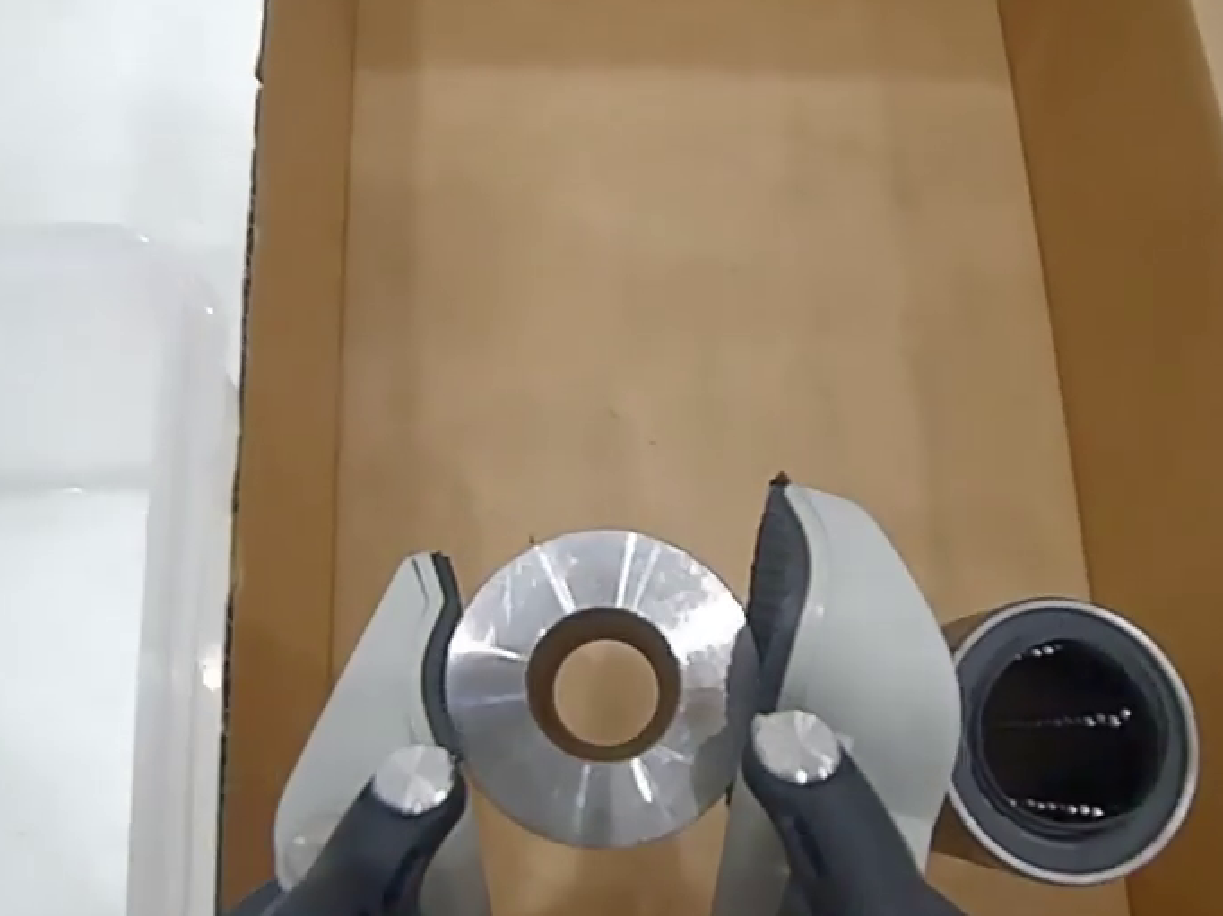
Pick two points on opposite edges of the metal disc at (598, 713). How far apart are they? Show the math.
True size ≈ 4.0 cm
Edge pixels: (598, 531), (598, 846)
Size in the image = 846 − 531 = 315 px
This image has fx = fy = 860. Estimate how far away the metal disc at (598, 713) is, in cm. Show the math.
Depth = focal length × true size / size in the image = 860 × 4.0 / 315 = 10.9 cm
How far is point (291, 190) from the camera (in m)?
0.187
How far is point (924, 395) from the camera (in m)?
0.243
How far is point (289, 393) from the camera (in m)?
0.183
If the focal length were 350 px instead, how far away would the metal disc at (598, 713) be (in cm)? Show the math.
Depth = focal length × true size / size in the image = 350 × 4.0 / 315 = 4.4 cm
